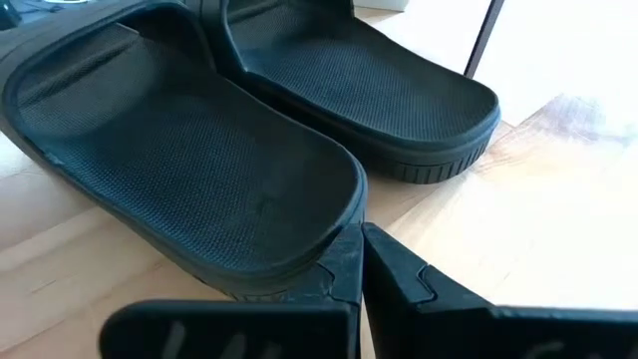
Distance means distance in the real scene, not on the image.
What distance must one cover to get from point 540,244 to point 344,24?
173 millimetres

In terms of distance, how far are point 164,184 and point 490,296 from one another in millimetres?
144

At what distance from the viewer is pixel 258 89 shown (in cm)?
17.7

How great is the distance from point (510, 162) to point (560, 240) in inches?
2.01

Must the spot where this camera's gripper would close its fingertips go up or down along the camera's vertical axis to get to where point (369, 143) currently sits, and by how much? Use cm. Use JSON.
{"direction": "up", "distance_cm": 3.8}

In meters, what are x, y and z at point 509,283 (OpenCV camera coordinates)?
(0.080, 0.043, 0.137)

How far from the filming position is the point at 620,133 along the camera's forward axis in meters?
0.20

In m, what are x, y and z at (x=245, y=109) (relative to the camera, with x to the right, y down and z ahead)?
(-0.038, -0.037, 0.161)

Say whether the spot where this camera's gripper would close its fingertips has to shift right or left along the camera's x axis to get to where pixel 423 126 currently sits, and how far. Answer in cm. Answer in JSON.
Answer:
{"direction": "right", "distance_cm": 4.0}

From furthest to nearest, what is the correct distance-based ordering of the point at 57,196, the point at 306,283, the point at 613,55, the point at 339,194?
the point at 613,55 → the point at 57,196 → the point at 339,194 → the point at 306,283

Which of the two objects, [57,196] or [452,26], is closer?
[57,196]

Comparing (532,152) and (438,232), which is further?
(532,152)

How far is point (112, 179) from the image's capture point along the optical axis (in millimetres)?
136

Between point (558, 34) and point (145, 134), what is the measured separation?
13.52 inches

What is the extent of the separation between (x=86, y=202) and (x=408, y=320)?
0.17m

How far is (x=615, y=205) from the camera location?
163mm

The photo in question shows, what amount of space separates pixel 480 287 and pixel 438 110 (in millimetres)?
88

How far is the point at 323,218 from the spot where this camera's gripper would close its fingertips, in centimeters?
1.8

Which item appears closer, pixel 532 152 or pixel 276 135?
pixel 276 135

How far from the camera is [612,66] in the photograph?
0.25 metres

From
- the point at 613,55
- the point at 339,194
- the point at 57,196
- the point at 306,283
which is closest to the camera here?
the point at 306,283

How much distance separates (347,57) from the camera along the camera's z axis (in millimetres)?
198

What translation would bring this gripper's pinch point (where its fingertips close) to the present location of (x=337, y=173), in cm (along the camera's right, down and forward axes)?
(-0.4, -2.3, 2.6)

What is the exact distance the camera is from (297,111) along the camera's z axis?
16.7cm

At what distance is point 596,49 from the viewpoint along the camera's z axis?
0.27 metres

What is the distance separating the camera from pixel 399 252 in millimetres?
80

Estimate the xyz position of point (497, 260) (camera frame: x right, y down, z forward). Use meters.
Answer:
(0.079, 0.035, 0.144)
